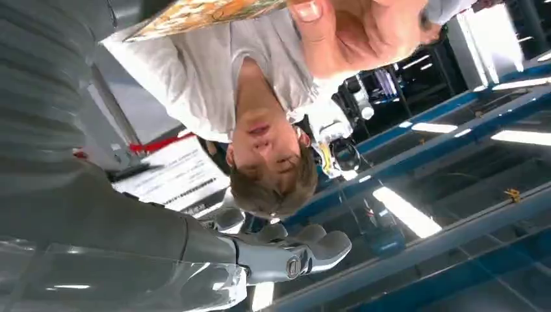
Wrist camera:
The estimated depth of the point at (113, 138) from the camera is 136.3 centimeters.
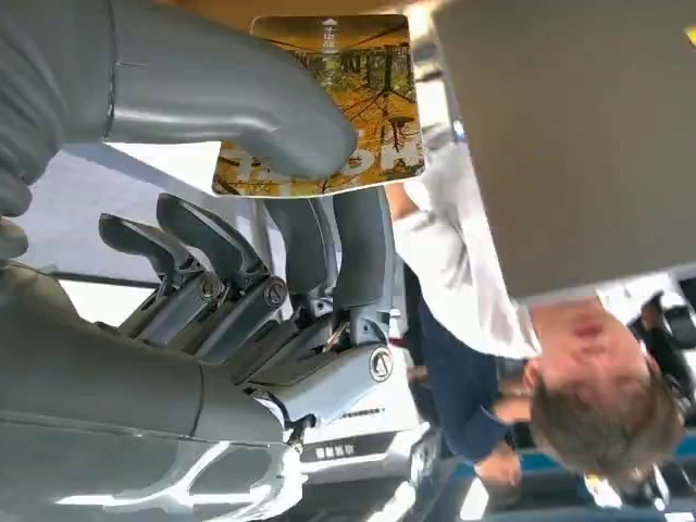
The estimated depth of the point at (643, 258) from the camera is 24.2 centimeters.
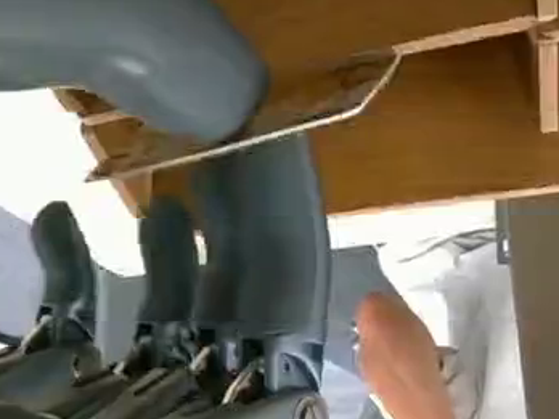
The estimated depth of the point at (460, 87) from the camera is 16.5 centimeters.
